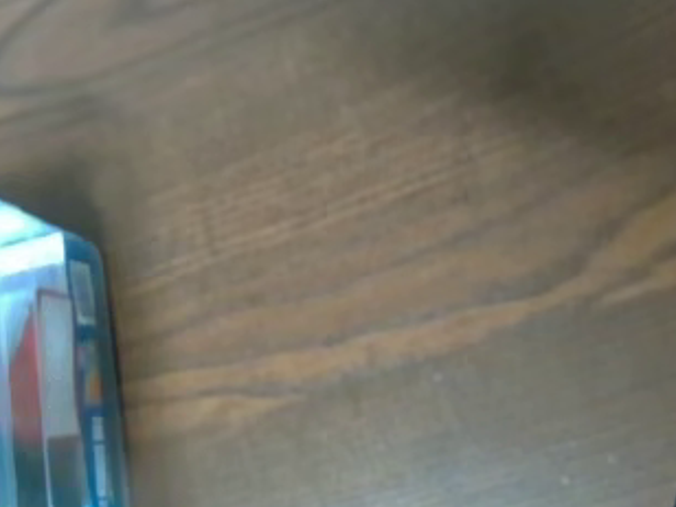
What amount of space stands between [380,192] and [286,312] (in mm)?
76

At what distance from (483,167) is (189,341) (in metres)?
0.171

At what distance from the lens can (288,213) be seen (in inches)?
14.27

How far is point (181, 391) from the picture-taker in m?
0.362

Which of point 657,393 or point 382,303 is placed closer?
point 657,393

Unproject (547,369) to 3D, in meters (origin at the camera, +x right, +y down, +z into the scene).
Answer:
(0.092, 0.051, 0.314)

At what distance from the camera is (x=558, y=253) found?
1.054ft

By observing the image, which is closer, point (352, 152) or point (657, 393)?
point (657, 393)

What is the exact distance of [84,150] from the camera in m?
0.406

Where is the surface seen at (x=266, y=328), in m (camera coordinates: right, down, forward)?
(-0.036, 0.037, 0.355)

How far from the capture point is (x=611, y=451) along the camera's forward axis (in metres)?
0.302

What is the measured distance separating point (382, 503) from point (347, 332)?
7.9 centimetres

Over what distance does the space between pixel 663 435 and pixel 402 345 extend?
0.116 metres

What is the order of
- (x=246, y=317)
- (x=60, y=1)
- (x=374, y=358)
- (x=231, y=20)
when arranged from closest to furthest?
(x=374, y=358) < (x=246, y=317) < (x=231, y=20) < (x=60, y=1)

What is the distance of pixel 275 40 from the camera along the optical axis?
38.2 centimetres

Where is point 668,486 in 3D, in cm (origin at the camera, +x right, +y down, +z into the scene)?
(13.5, 9.5, 29.3)

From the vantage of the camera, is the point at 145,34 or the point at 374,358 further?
the point at 145,34

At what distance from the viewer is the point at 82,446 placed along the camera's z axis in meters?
0.337

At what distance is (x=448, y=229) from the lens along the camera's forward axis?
33.7cm

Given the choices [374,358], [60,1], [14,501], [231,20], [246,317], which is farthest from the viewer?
[60,1]

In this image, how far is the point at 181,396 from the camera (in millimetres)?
362

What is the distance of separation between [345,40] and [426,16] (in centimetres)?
4.3

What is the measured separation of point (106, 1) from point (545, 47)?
0.256m
